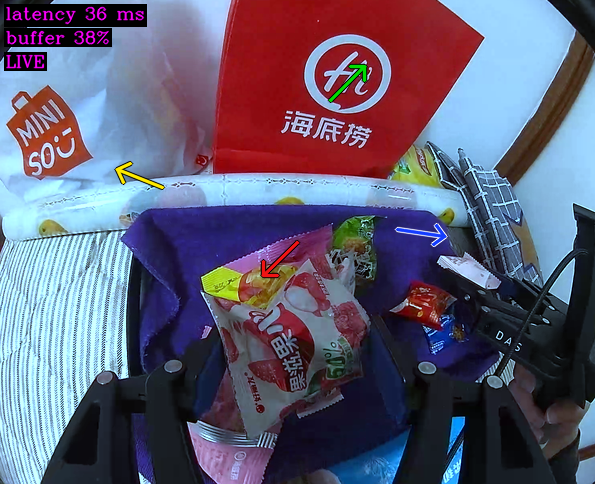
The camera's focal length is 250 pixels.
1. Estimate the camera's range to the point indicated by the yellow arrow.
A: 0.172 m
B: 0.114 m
A: 0.172 m
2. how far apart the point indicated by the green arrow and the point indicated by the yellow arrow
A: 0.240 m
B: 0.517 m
A: 0.240 m
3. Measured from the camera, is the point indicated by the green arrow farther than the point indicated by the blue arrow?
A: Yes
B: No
B: No
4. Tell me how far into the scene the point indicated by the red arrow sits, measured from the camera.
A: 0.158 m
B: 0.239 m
A: 0.158 m
